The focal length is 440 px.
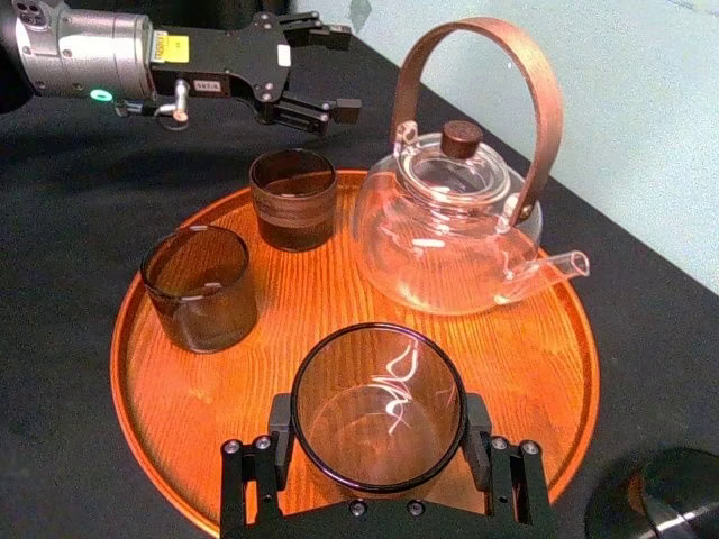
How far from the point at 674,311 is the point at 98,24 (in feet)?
1.564

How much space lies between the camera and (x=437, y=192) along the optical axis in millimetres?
290

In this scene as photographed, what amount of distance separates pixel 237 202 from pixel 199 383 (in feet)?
0.598

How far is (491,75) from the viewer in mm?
527

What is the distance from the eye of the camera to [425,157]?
309 mm

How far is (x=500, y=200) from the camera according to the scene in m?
0.290

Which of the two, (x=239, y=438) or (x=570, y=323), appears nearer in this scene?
(x=239, y=438)

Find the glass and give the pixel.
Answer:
[380, 399]

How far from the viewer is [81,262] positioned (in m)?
0.355

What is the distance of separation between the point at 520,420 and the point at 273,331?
17.5 cm

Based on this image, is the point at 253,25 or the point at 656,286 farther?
the point at 656,286

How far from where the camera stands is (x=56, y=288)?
1.100 ft

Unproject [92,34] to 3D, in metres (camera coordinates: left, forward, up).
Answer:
(0.179, 0.290, 0.161)

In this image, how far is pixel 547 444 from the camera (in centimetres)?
26.7

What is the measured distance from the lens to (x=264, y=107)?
1.036ft

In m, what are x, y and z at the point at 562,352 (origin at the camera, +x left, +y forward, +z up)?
(-0.143, 0.315, -0.054)

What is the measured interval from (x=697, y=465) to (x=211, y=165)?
456 millimetres

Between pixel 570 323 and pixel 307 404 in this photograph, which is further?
pixel 570 323
